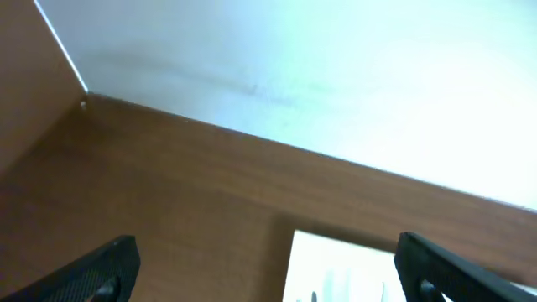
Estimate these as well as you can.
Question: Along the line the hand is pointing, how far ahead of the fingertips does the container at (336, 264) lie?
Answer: Approximately 248 millimeters.

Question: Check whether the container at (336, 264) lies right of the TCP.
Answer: yes

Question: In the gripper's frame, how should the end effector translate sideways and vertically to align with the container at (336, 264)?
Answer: Right: 110 millimeters; down: 291 millimeters.

